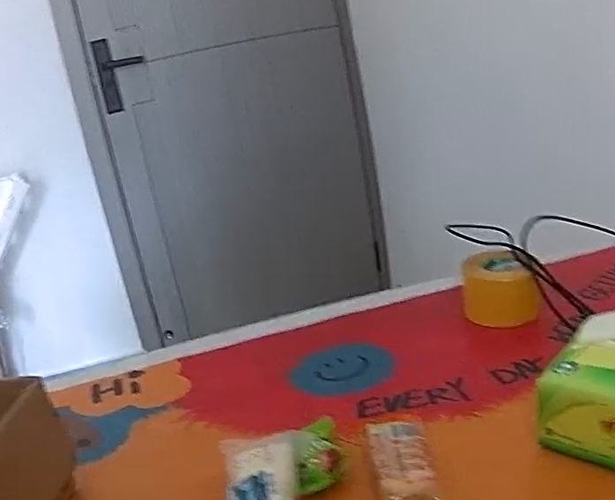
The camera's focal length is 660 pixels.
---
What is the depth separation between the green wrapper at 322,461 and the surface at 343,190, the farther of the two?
1768 millimeters
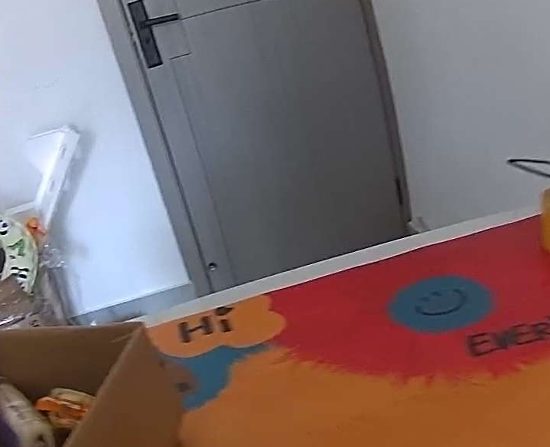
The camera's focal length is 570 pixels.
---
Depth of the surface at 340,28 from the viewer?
1935 millimeters
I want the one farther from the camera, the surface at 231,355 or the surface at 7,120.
the surface at 7,120
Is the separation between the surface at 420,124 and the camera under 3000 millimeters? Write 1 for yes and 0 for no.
1
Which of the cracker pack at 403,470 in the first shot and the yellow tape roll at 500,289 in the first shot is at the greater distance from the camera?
the yellow tape roll
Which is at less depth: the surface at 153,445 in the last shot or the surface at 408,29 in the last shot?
the surface at 153,445 in the last shot
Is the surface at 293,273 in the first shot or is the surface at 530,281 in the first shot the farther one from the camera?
the surface at 293,273 in the first shot
